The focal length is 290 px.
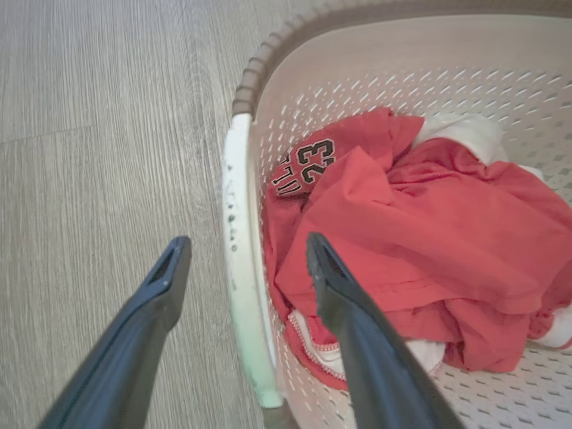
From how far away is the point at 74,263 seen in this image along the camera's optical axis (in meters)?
0.252

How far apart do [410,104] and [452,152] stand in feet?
0.176

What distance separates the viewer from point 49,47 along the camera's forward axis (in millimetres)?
297

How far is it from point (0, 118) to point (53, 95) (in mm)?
63

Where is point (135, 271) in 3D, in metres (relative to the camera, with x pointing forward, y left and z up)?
(0.261, 0.141, -0.054)

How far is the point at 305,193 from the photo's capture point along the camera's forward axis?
0.237m

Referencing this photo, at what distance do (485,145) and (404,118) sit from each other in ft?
0.237

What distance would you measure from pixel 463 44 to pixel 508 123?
3.88 inches

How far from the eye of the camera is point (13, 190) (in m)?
0.260

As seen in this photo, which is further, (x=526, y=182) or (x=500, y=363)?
(x=526, y=182)

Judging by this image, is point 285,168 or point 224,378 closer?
point 285,168

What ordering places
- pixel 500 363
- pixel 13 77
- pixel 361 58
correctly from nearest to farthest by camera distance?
pixel 361 58 < pixel 500 363 < pixel 13 77

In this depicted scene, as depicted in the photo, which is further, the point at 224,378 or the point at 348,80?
the point at 224,378

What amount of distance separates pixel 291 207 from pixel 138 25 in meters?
0.294

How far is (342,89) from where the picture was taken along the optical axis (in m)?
0.211

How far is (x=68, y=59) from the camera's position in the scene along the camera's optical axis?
0.297m

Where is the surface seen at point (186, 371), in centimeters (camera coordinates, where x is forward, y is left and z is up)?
(25.4, 8.9, -14.1)

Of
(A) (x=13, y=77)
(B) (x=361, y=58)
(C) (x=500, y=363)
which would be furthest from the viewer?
(A) (x=13, y=77)

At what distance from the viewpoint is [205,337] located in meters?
0.264

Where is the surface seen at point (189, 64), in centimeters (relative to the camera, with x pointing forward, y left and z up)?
(31.5, 11.1, 17.3)

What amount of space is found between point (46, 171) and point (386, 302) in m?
0.338

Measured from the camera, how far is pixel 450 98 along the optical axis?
244mm

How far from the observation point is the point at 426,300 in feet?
0.696
